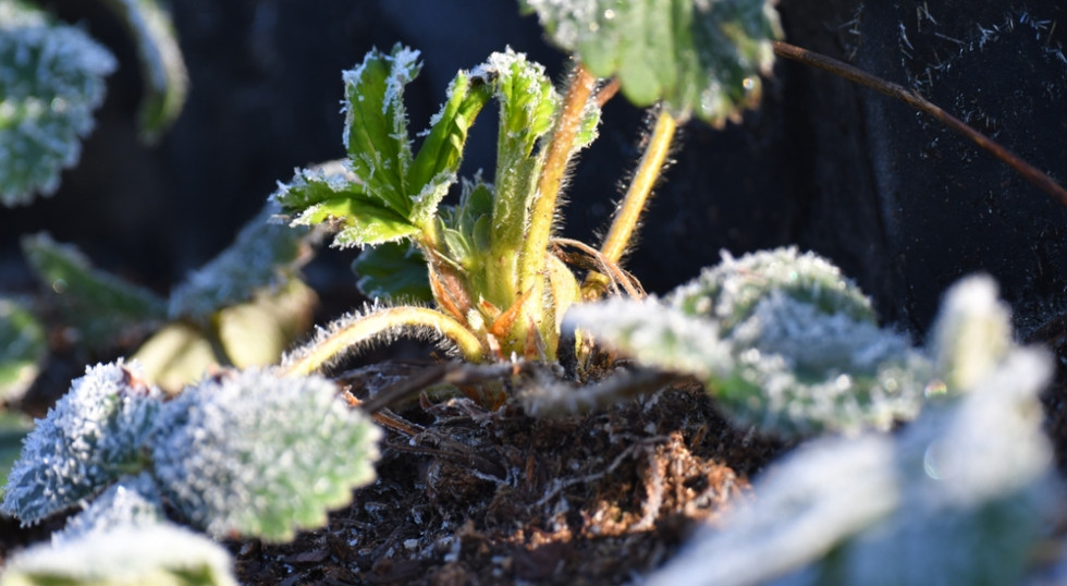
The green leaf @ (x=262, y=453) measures 3 cm across.
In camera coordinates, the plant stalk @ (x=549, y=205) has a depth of 21 cm.
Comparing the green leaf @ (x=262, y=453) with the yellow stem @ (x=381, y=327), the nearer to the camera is the green leaf.
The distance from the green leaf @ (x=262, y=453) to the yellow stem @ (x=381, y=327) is 4 cm.
